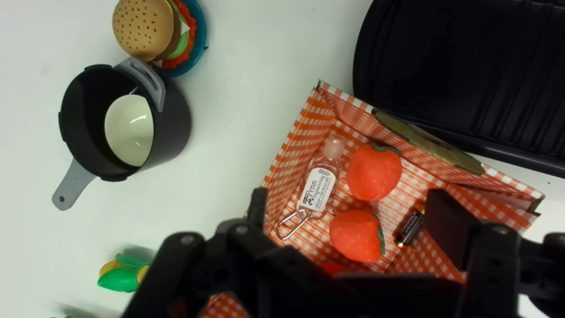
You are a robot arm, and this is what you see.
- Give a pixel on the toy burger, and its distance along the optical axis in centimetres.
- (146,31), 31.3 cm
- Camera distance of the battery?
- 32.5 cm.
- Find the black pot and give the pixel.
- (170,128)
